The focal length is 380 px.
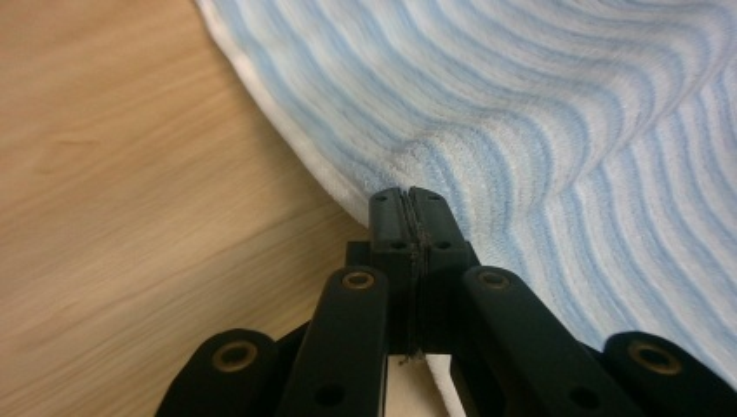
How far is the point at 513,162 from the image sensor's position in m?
0.150

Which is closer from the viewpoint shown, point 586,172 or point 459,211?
point 459,211

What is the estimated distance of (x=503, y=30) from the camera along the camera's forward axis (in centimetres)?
20.1

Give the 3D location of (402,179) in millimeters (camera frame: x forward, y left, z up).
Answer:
(134, -12, 10)

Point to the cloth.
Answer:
(558, 131)

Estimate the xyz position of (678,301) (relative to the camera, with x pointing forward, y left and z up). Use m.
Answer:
(0.171, -0.141, -0.042)

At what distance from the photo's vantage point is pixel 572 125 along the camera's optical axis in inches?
6.37

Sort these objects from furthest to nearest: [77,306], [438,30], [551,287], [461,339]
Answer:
[438,30]
[551,287]
[77,306]
[461,339]

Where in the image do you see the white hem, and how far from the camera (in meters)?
(348, 195), 0.141 meters

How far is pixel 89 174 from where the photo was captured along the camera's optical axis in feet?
0.492

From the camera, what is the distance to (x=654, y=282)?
172mm

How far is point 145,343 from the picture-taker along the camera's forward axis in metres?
0.135

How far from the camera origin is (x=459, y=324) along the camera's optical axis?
0.078 metres

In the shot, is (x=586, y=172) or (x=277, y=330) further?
(x=586, y=172)

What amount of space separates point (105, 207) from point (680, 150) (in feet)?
0.888

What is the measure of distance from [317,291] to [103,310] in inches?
3.04

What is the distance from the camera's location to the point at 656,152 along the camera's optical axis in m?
0.191

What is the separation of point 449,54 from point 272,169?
0.108 meters

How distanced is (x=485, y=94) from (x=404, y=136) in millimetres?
49
